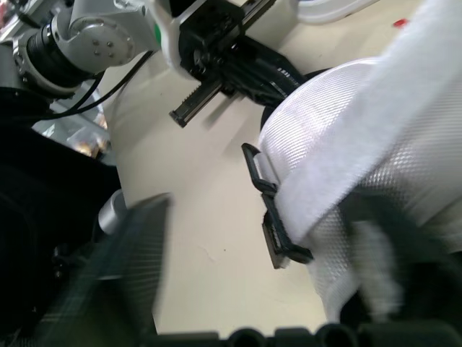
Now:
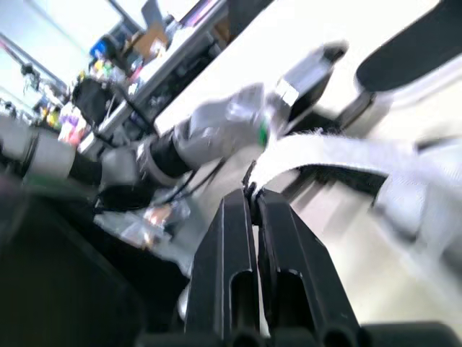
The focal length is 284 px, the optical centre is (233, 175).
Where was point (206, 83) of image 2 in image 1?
out of view
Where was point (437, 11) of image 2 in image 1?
out of view
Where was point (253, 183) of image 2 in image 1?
moved
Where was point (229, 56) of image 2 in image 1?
out of view
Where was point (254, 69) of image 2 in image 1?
out of view
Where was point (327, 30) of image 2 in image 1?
out of view
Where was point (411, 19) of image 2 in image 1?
out of view
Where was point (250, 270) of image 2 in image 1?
on the gripper
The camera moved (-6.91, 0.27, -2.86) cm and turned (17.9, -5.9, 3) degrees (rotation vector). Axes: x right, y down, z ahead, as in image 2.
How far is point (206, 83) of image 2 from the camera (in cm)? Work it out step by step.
In image 1: out of view, so can't triangulate
Depth by eye ≈ 64.2 cm
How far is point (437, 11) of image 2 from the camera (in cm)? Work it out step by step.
In image 1: out of view, so can't triangulate
Depth by eye ≈ 27.9 cm
